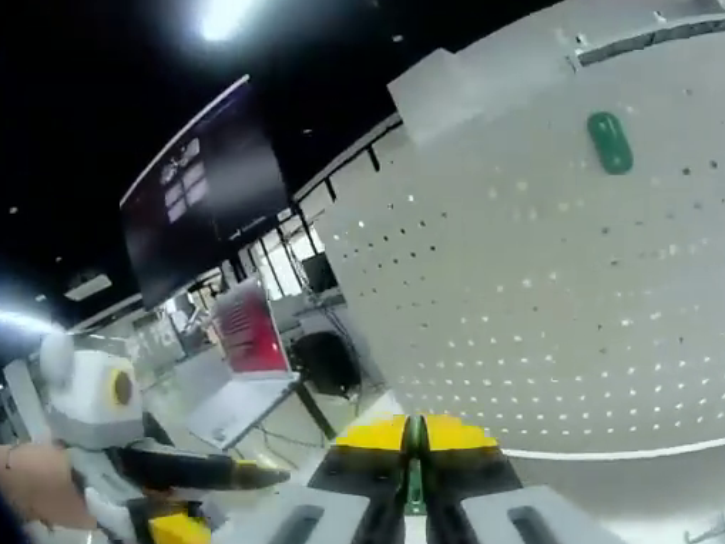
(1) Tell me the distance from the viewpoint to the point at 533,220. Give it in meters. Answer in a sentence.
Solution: The range from the camera to the point at 533,220 is 0.20 meters.
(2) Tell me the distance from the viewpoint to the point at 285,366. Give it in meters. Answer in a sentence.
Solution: The range from the camera to the point at 285,366 is 0.64 meters.
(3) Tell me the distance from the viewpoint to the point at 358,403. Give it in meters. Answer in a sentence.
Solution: The range from the camera to the point at 358,403 is 2.45 meters.
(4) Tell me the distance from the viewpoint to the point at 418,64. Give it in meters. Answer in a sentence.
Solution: The range from the camera to the point at 418,64 is 2.48 meters.
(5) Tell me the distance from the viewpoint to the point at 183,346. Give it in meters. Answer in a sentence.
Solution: The range from the camera to the point at 183,346 is 4.44 meters.
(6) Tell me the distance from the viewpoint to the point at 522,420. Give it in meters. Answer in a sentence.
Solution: The range from the camera to the point at 522,420 is 0.27 meters.
